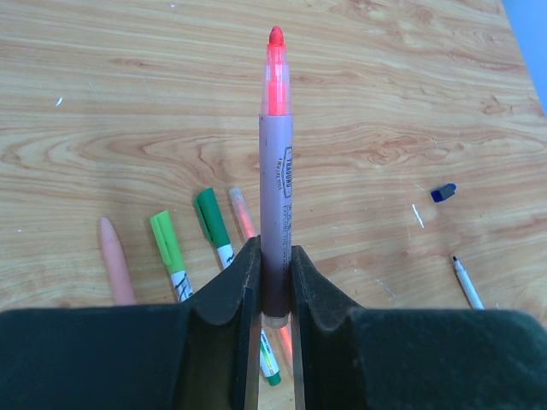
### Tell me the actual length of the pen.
102 millimeters.

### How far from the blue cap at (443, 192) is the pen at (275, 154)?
303 millimeters.

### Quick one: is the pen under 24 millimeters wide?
Yes.

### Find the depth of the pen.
106 millimeters.

